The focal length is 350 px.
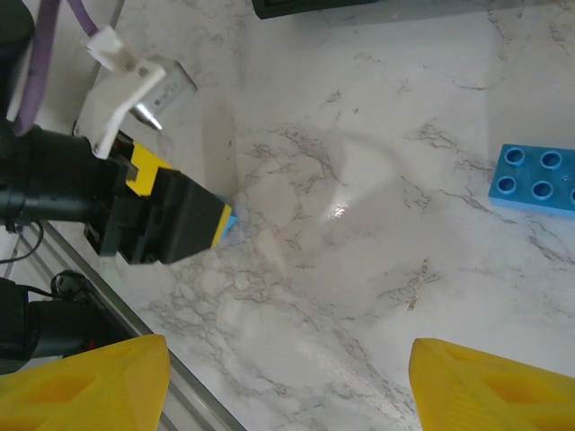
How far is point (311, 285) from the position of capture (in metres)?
0.269

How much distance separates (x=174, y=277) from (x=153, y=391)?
291 millimetres

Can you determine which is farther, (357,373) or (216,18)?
(216,18)

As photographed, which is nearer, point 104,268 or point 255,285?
point 255,285

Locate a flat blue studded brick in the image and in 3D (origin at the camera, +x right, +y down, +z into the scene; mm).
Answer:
(536, 180), at (130, -20, 182)

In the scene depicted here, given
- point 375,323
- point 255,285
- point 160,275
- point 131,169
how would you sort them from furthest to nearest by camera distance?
point 160,275
point 255,285
point 375,323
point 131,169

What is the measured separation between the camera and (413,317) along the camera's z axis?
0.223 m

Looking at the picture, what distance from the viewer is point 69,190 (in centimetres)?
20.8

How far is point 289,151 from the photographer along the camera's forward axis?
306 millimetres

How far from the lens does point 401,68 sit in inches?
10.24

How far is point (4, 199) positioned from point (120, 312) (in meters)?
0.251

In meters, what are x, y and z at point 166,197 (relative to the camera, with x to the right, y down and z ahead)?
(-0.075, -0.013, 0.221)

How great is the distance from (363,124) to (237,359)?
0.712 feet

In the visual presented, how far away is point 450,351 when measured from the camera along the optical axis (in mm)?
80

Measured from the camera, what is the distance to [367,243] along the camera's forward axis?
25.0cm

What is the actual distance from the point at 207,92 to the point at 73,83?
0.371 metres

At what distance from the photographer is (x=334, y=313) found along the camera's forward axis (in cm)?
25.4

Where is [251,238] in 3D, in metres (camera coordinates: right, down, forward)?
(-0.032, 0.018, 0.313)
